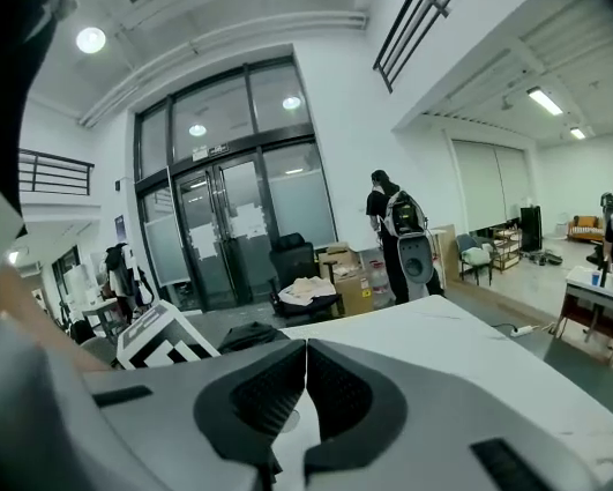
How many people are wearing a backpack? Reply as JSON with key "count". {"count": 1}
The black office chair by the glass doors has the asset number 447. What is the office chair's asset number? The office chair's asset number is 447.
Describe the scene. A wide-angle view from a gripper over a white table shows a bright, high-ceilinged indoor space with white walls. Tall dark-framed glass doors stand at the back, with an office chair and cardboard boxes nearby. A person in dark clothes stands facing away, and more furniture is visible in the area to the right.
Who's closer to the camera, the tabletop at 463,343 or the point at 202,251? the tabletop at 463,343
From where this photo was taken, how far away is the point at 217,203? 2.7 meters
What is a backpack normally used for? Carrying belongings on your back
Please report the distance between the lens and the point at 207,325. 2.3 meters
